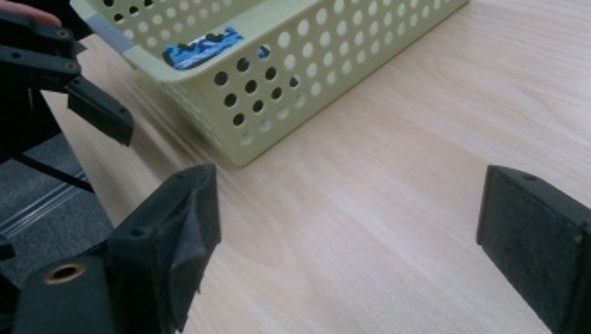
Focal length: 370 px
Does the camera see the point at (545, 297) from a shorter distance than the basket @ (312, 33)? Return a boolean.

true

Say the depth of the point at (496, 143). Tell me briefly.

Roughly 21.9 centimeters.

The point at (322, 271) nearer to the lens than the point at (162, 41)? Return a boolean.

true

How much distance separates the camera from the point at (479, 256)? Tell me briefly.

Somewhere near 17.8 centimeters.

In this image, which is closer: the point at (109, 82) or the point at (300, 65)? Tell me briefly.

Going with the point at (300, 65).

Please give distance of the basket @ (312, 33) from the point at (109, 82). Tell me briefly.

Approximately 24.1 centimeters.

